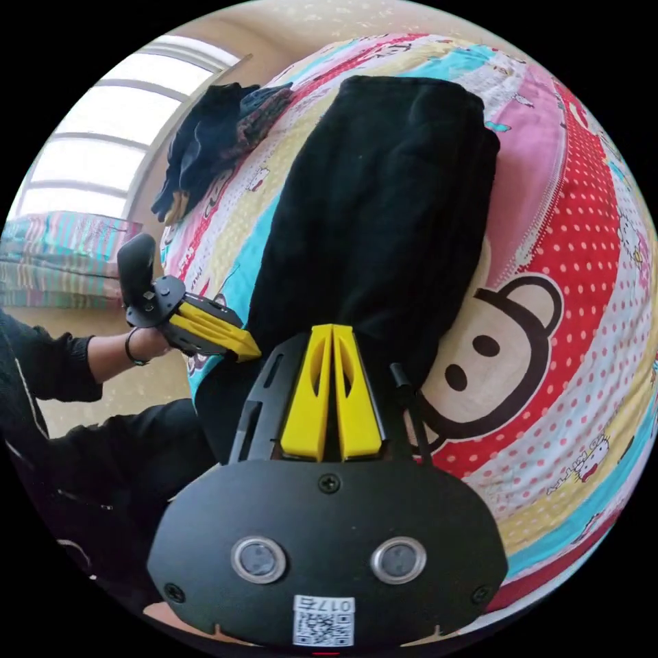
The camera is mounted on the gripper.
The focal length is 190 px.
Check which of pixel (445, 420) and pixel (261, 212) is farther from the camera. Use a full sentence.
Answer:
Comparing pixel (445, 420) with pixel (261, 212), the object at greater depth is pixel (261, 212).
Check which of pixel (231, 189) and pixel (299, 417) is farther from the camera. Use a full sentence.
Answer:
Comparing pixel (231, 189) with pixel (299, 417), the object at greater depth is pixel (231, 189).
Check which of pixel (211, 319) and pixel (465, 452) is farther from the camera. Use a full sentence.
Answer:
Comparing pixel (211, 319) with pixel (465, 452), the object at greater depth is pixel (211, 319).
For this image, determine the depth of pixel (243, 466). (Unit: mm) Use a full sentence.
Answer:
Pixel (243, 466) is at a depth of 47 millimeters.
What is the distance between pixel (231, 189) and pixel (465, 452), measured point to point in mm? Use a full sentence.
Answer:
The distance of pixel (231, 189) from pixel (465, 452) is about 533 millimeters.
